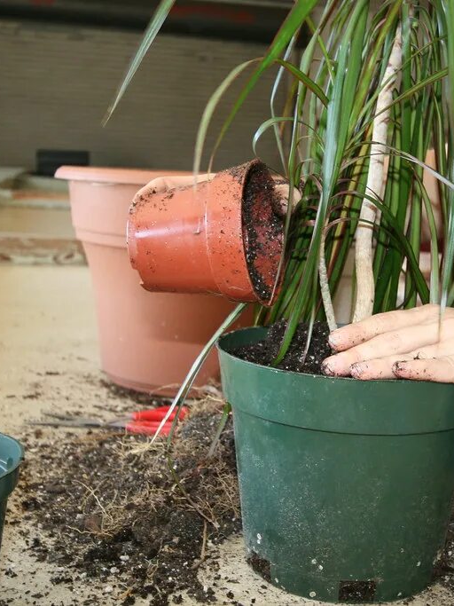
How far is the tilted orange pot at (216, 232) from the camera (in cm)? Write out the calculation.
Edges: (126, 232), (284, 232)
Actual size ≈ 15.9 cm
Apparent size = 284 − 126 = 158 px
Focal length ≈ 770 px
Depth = focal length × actual size ÷ apparent size = 770 × 15.9 ÷ 158 = 77.5 cm
